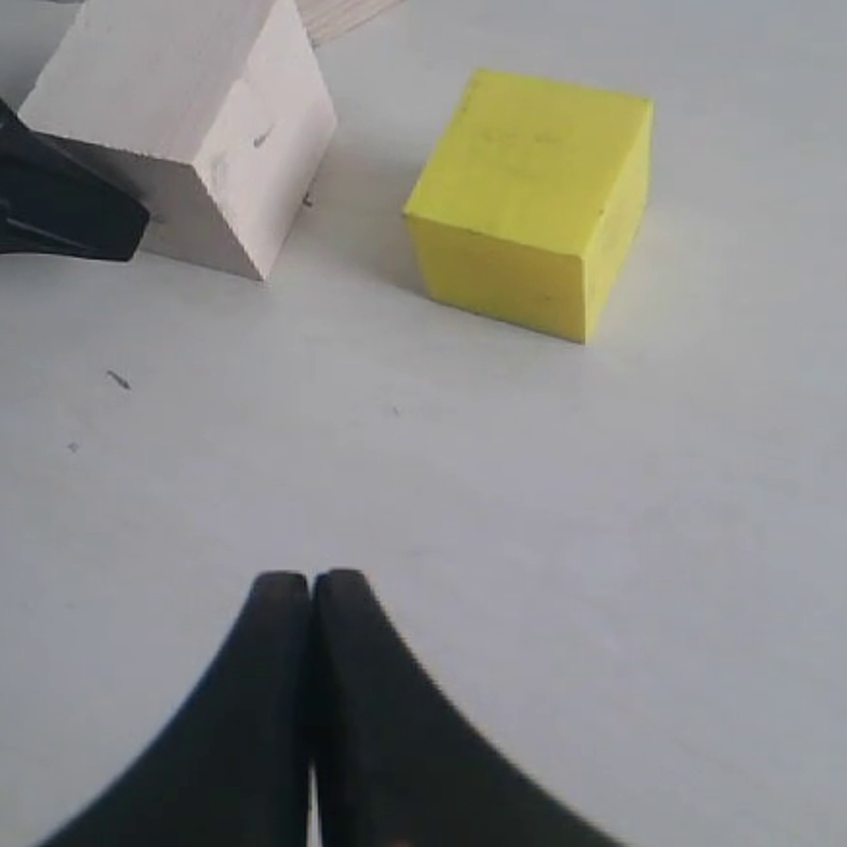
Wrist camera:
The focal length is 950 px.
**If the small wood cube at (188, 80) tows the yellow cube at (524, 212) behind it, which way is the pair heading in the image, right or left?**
left

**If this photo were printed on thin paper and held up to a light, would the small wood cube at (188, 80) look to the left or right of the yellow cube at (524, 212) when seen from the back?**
right

